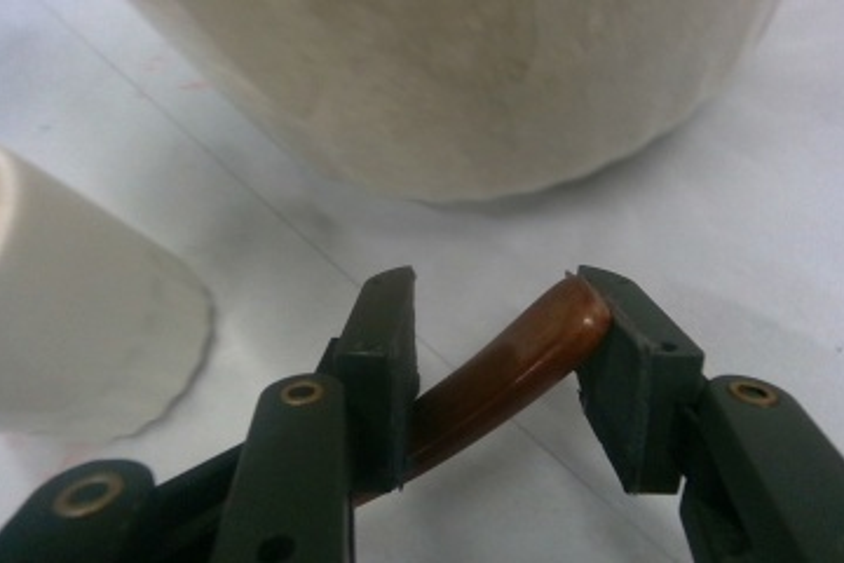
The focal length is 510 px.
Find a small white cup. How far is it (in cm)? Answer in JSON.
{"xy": [83, 308], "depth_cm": 11.7}
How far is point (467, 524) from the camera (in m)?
0.121
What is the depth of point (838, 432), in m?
0.109
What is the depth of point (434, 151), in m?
0.111
